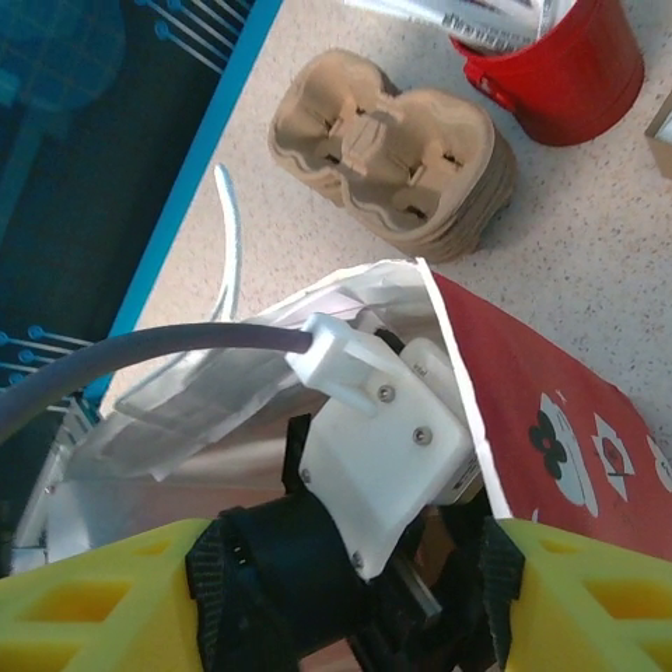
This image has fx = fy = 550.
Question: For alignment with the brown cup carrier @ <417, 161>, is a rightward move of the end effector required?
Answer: yes

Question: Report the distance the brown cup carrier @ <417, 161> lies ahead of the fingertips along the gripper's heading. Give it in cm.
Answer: ~37.4 centimeters

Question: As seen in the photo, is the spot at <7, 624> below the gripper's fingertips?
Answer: yes

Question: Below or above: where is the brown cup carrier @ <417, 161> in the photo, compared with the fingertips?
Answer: above

